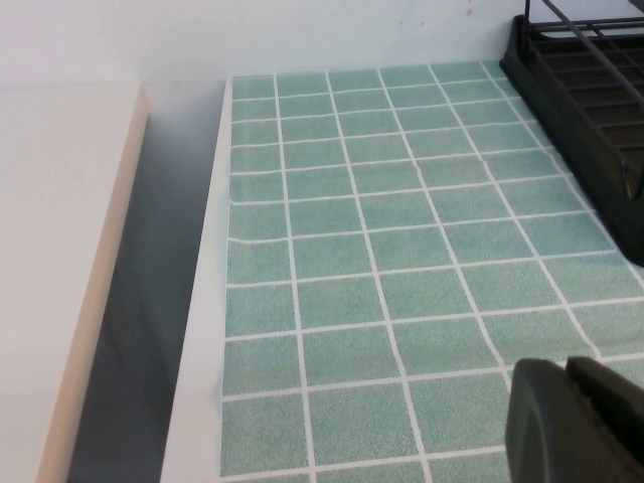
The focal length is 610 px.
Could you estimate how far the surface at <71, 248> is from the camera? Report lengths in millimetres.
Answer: The surface at <71, 248> sits about 392 millimeters away.
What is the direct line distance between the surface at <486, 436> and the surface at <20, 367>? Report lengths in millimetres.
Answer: Best guess: 234 millimeters.
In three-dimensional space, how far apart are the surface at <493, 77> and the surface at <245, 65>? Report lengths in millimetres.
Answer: roughly 233 millimeters
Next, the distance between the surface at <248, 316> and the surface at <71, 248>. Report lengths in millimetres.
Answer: I'd say 132 millimeters.
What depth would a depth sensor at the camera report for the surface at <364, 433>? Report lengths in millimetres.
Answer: Close to 284 millimeters.
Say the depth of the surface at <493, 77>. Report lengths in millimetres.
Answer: It's about 577 millimeters away.
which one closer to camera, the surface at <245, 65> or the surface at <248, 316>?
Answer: Looks like the surface at <248, 316>.
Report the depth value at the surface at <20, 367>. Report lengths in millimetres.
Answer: Maybe 318 millimeters.
